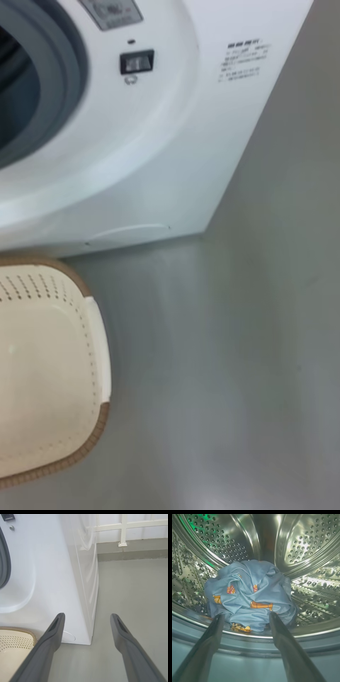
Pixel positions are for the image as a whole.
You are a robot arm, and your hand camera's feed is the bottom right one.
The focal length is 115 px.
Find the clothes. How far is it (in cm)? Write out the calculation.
Position in the image: (249, 593)
Edge pixels: (242, 561), (258, 632)
Size in the image = sqrt((258 - 242)^2 + (632 - 561)^2) = 73 px
Real size: about 12.0 cm
Depth = focal length * real size / size in the image = 115 * 12.0 / 73 = 18.9 cm
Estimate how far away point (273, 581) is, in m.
0.192
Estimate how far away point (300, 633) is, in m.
0.176
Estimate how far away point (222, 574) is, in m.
0.179
